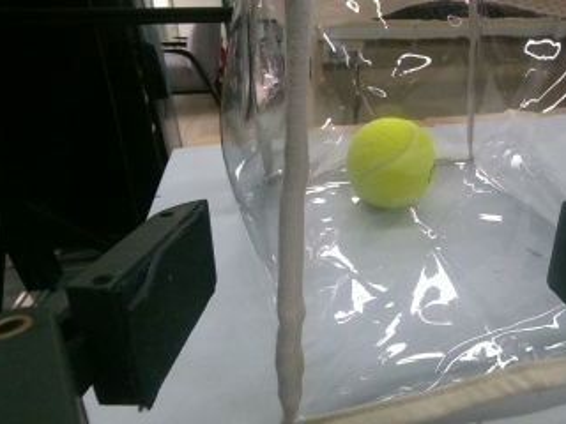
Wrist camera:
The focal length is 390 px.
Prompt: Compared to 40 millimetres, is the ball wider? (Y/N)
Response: Y

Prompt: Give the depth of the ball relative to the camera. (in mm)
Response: 270 millimetres

